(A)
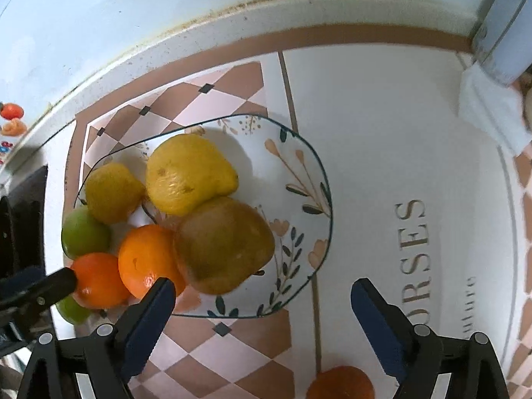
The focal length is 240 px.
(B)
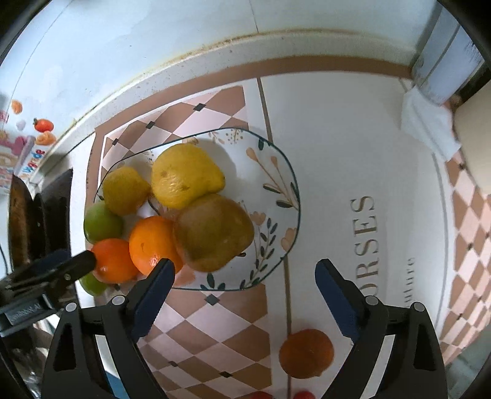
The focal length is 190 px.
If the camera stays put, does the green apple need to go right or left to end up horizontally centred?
right
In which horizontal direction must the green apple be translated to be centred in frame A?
right
